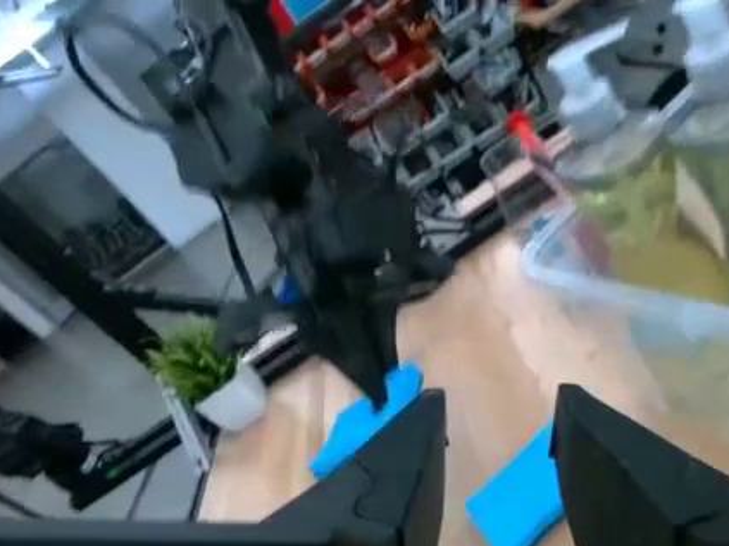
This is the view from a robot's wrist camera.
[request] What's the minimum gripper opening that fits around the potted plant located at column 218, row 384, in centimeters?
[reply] 8.9 centimeters.
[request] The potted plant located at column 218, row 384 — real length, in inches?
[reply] 6.0 inches.
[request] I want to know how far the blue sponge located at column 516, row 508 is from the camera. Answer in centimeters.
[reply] 38.6 centimeters.
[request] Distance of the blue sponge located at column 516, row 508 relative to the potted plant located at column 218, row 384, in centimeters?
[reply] 45.8 centimeters.
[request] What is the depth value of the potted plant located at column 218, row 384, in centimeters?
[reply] 69.9 centimeters.
